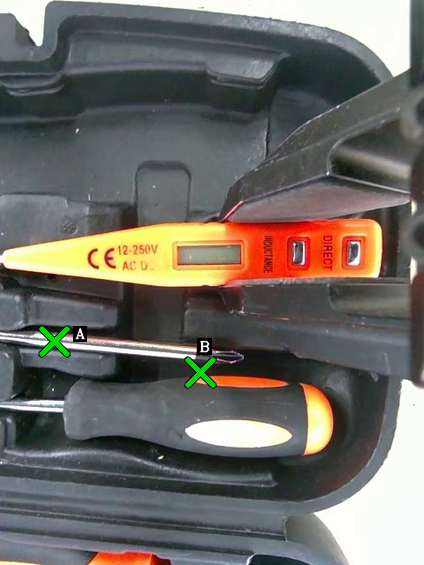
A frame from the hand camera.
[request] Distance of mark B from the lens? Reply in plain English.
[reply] Somewhere near 11.2 cm.
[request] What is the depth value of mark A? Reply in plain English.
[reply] Mark A sits about 10.4 cm away.
